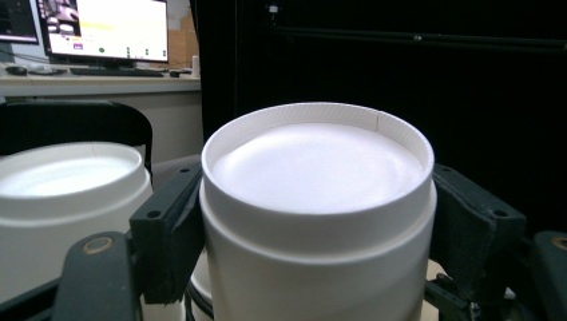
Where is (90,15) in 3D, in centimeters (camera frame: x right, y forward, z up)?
(-102.1, 151.7, 76.7)

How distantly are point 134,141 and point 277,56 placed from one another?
2.788ft

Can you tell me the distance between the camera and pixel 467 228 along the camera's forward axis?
0.076 meters

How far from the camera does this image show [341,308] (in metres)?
0.067

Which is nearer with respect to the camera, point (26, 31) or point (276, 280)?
point (276, 280)

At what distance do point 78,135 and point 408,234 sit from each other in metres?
1.042

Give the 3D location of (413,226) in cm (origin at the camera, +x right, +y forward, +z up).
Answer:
(3.2, 7.0, -1.6)

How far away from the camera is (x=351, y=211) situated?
0.061 meters

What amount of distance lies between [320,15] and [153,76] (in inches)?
38.40

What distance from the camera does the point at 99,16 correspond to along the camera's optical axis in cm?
154.7

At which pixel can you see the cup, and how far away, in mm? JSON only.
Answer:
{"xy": [314, 201], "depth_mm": 74}

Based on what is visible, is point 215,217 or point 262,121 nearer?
point 215,217

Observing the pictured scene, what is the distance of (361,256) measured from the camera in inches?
2.51

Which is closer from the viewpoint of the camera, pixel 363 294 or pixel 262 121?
pixel 363 294

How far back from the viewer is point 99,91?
1394 mm

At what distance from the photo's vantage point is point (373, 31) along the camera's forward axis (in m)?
1.163

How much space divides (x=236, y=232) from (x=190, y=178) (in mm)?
28

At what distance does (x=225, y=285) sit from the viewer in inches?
3.02

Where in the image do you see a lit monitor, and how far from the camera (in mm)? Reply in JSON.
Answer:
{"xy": [100, 31], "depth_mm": 1573}
